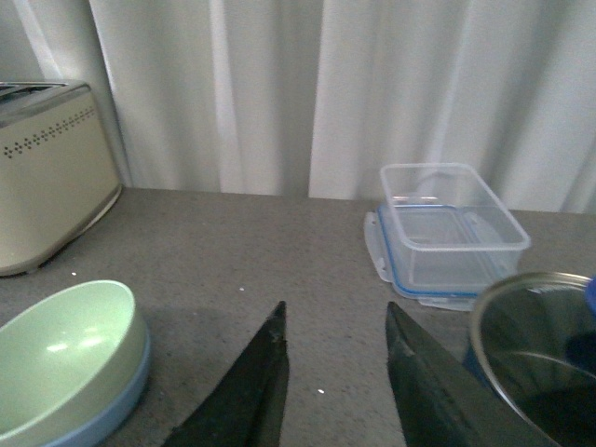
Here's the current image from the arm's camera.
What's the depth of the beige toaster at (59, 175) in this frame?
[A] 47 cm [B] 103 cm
[A]
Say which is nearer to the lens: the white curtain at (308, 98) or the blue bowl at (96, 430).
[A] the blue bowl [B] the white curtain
[A]
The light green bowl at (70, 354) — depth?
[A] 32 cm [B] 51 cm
[A]
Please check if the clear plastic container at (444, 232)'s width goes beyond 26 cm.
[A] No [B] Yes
[A]
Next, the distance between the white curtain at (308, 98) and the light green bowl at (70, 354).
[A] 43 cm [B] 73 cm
[A]
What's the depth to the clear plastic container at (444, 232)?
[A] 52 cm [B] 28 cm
[A]
